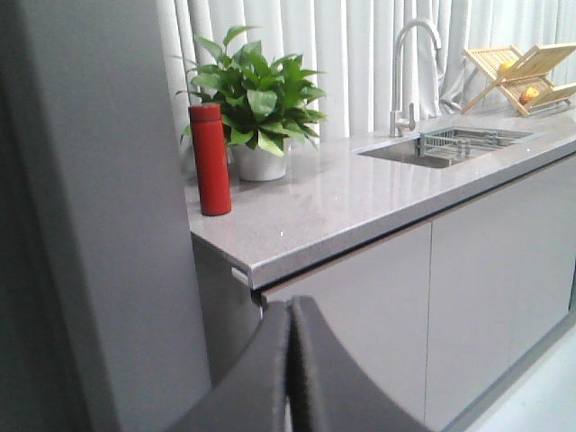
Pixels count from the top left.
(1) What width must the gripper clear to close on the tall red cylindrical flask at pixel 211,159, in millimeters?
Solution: 63 mm
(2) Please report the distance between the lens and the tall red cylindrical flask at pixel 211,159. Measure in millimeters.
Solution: 913 mm
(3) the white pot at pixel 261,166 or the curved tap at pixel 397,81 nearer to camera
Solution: The white pot
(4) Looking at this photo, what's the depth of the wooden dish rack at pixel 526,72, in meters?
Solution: 1.93 m
